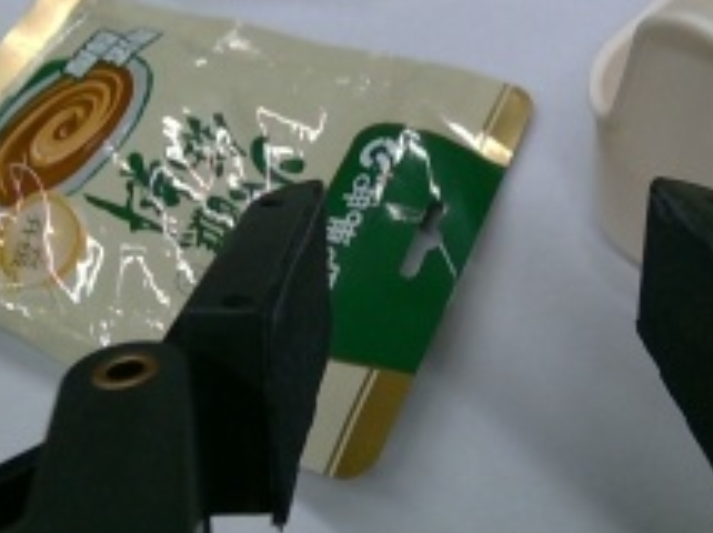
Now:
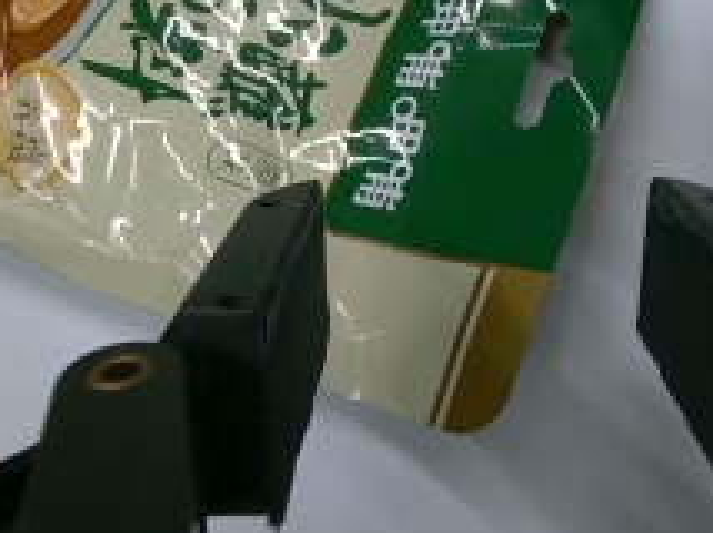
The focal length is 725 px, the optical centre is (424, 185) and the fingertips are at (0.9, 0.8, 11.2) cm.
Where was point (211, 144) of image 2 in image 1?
[179, 268]
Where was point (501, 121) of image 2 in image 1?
[391, 272]
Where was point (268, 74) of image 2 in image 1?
[227, 220]
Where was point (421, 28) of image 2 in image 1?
[342, 200]
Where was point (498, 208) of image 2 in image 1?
[383, 330]
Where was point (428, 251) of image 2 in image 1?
[335, 356]
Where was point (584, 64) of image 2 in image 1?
[450, 238]
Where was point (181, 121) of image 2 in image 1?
[158, 249]
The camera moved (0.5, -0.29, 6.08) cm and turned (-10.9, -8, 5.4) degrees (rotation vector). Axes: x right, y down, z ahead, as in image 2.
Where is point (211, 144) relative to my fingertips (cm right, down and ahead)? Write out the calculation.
Match in image 1: (179, 268)
Lens distortion: small
Corrected for the turn = (179, 268) rotated by (10.9, 8, -5.4) degrees = (291, 146)
Parallax in x = 291 - 211 = 80 px
Pixels from centre = 291 - 424 = -133 px
Depth = (focal length * move right - pixels from centre * move ahead) / parallax = (725 * 0.5 - (-133) * 6.08) / 80 = (362.5 - (-808.64)) / 80 = 1171.14 / 80 = 14.6 cm
Right of the camera = (x - centre x) * depth / focal length = (211 - 424) * 14.6 / 725 = -4.3 cm
Down from the camera = (y - centre y) * depth / focal length = (144 - 185) * 14.6 / 725 = -0.8 cm
Offset = (right, down, depth) - fingertips = (-4.3, -0.8, 14.6) - (0.9, 0.8, 11.2) = (-5.2, -1.6, 3.4) cm
Would closing now pinch that exact spot? no
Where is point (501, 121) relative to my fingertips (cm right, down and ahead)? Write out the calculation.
Match in image 1: (391, 272)
Lens distortion: small, but the point shifts too little to triangulate reliably
Depth by eye ~ 12.9 cm
Right of the camera = (x - centre x) * depth / focal length = (501 - 424) * 12.9 / 725 = 1.4 cm
Down from the camera = (y - centre y) * depth / focal length = (121 - 185) * 12.9 / 725 = -1.1 cm
Offset = (right, down, depth) - fingertips = (1.4, -1.1, 12.9) - (0.9, 0.8, 11.2) = (0.5, -1.9, 1.7) cm
Would closing now pinch that exact spot? no
